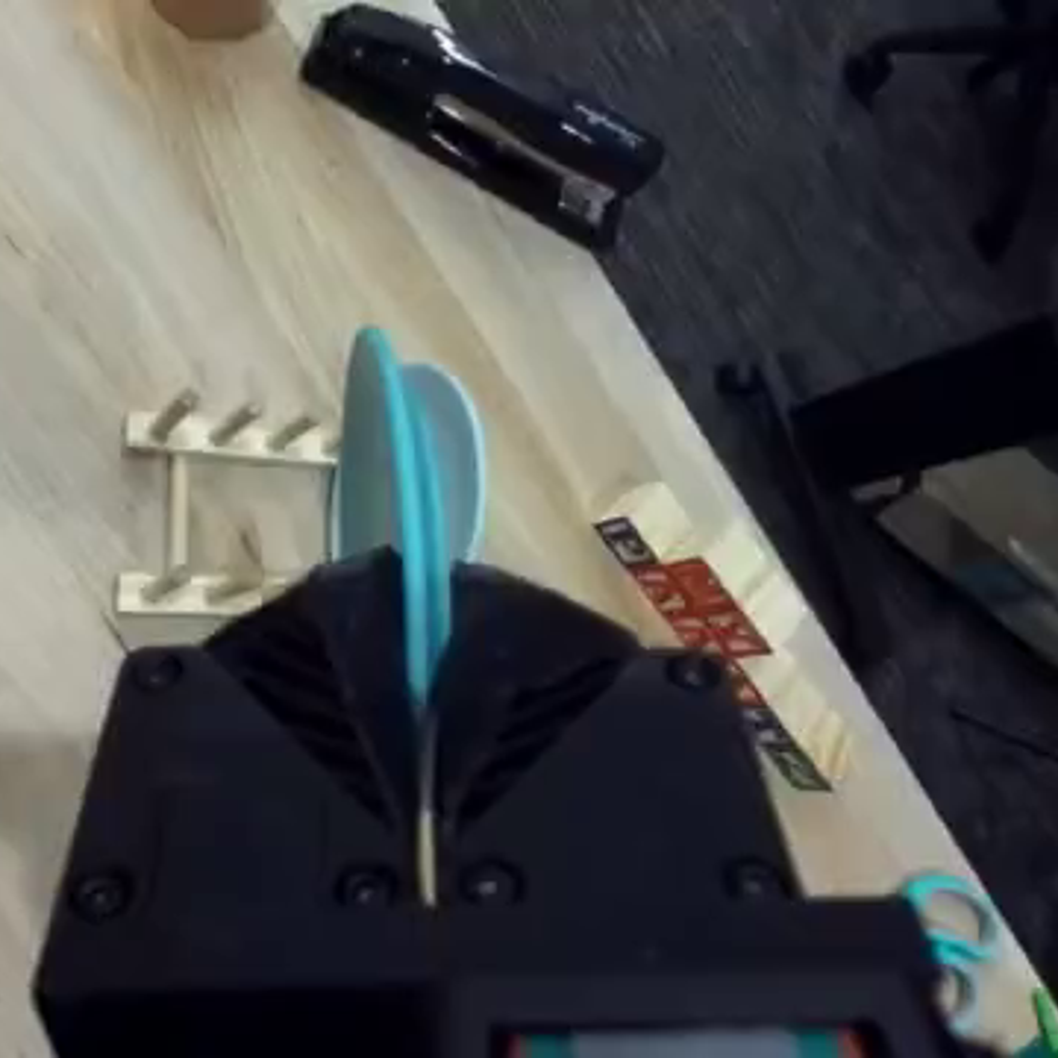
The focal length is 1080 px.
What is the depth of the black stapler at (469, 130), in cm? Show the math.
True span: about 5.3 cm
Edge pixels: (449, 165), (502, 73)
Span in the image = sqrt((502 - 449)^2 + (165 - 73)^2) = 106 px
Depth = focal length * true span / span in the image = 1080 * 5.3 / 106 = 54.0 cm
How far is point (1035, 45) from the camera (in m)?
1.994
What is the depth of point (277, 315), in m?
0.494
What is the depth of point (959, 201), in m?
2.074
